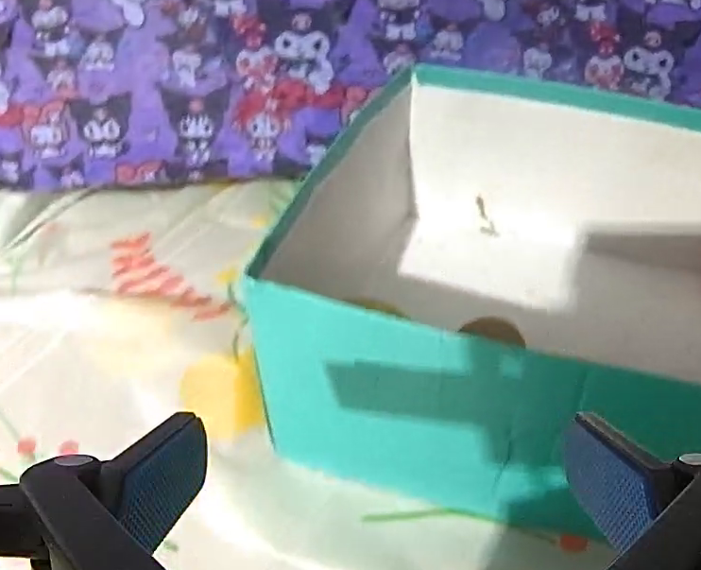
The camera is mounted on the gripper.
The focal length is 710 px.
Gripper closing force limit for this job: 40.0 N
Q: Quick one: depth of the spot at (155, 282), in cm?
A: Depth: 42.6 cm.
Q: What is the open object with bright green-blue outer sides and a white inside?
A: A cardboard box
Q: how far is it the spot at (155, 282) to the spot at pixel (100, 475)
Give it in cm.
A: Roughly 33.7 cm.
Q: What's the camera depth reading for the spot at pixel (455, 76), in cm?
A: Depth: 39.5 cm.
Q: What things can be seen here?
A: An open teal box with a couple of partly hidden round items inside, a pale patterned cloth, a purple cartoon-print fabric and two gripper jaws.
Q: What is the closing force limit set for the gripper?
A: 40.0 N
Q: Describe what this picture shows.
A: A gripper's two jaws are in front of an open teal box with a white inside, which sits on a pale patterned cloth with a purple cartoon-print fabric behind it.
